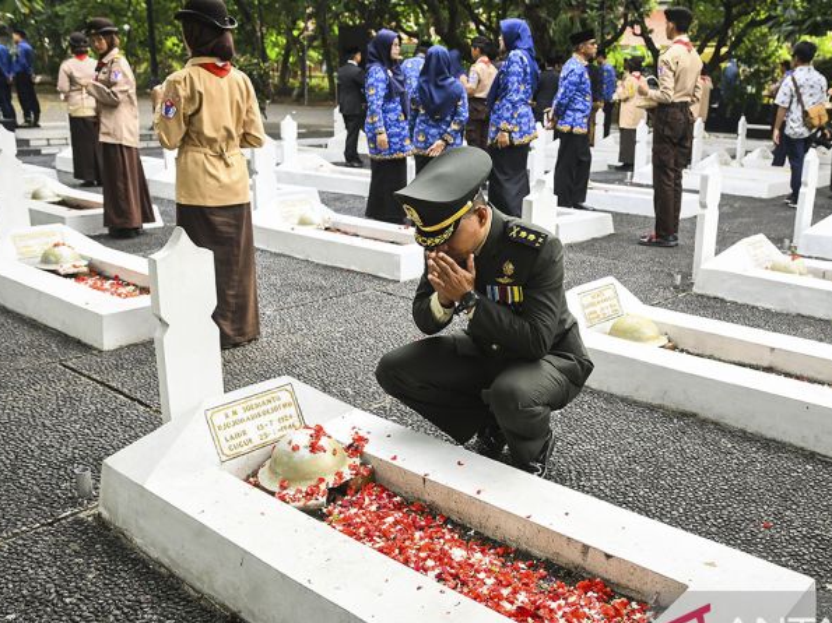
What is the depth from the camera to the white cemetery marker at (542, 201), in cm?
491.0
